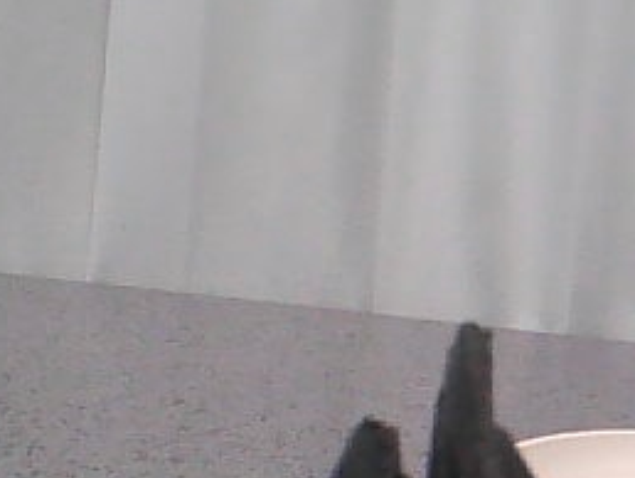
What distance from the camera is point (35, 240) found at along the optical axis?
80.6 centimetres

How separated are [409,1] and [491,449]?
2.179 ft

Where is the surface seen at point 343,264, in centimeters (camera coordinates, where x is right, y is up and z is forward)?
(1.7, -1.7, 78.8)

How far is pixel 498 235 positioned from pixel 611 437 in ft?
0.97

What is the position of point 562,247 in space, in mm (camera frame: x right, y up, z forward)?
(158, -6, 770)

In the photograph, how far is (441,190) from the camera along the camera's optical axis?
773 millimetres

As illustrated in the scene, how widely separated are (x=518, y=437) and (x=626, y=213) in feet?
0.78

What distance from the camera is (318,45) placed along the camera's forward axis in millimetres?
764

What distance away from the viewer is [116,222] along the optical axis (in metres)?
0.80

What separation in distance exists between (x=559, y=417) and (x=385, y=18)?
0.29 metres

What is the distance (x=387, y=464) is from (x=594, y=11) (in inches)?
26.37

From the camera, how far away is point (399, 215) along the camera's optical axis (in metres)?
0.78

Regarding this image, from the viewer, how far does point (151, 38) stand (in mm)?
772

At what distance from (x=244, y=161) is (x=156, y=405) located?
242 millimetres

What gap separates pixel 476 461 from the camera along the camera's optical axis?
0.11 m

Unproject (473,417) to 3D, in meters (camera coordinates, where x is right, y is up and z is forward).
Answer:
(0.016, -0.018, 0.120)

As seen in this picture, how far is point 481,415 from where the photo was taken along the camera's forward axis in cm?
12.0

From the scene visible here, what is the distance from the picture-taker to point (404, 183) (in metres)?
0.78
